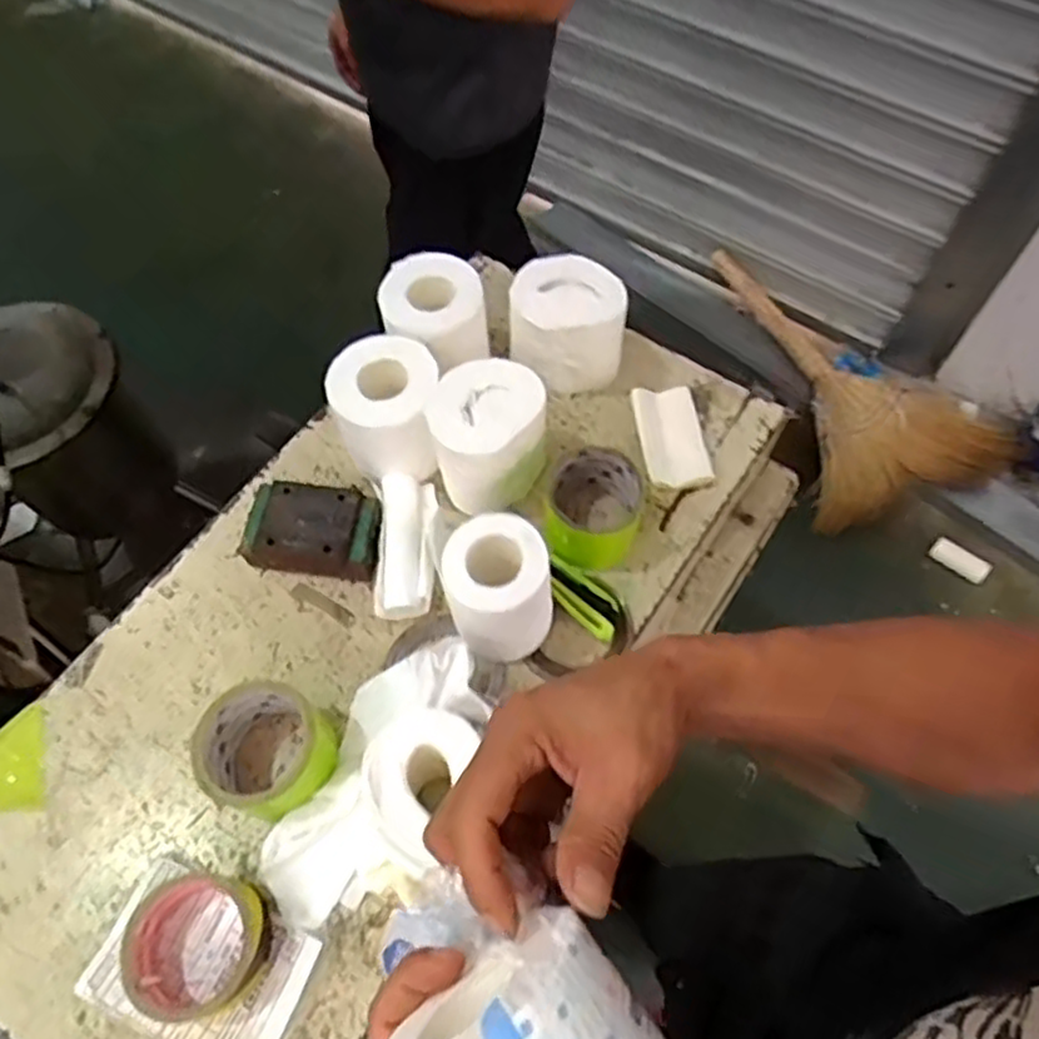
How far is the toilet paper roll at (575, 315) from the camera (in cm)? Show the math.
Endpoints: (567, 253), (567, 395)
Real size ~ 13.3 cm
Size in pixels = 395 - 253 = 142 px
Focal length ~ 790 px
Distance from the camera = focal length * real size / size in pixels = 790 * 13.3 / 142 = 74.0 cm
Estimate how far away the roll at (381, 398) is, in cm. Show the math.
Endpoints: (380, 333), (379, 482)
Real size ~ 13.3 cm
Size in pixels = sqrt((380 - 379)**2 + (482 - 333)**2) = 149 px
Distance from the camera = focal length * real size / size in pixels = 790 * 13.3 / 149 = 70.5 cm
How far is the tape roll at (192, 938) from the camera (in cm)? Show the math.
Endpoints: (192, 870), (192, 1020)
Real size ~ 10.6 cm
Size in pixels = 1020 - 870 = 150 px
Distance from the camera = focal length * real size / size in pixels = 790 * 10.6 / 150 = 55.8 cm
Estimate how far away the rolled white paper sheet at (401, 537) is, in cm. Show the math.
Endpoints: (410, 476), (402, 619)
Real size ~ 12.8 cm
Size in pixels = sqrt((410 - 402)**2 + (619 - 476)**2) = 143 px
Distance from the camera = focal length * real size / size in pixels = 790 * 12.8 / 143 = 70.7 cm
